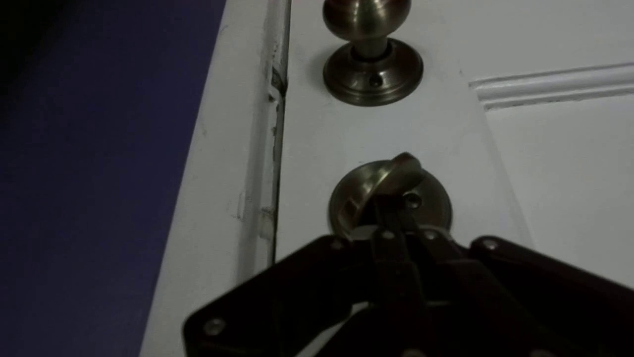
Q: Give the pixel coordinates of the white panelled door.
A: (569, 163)
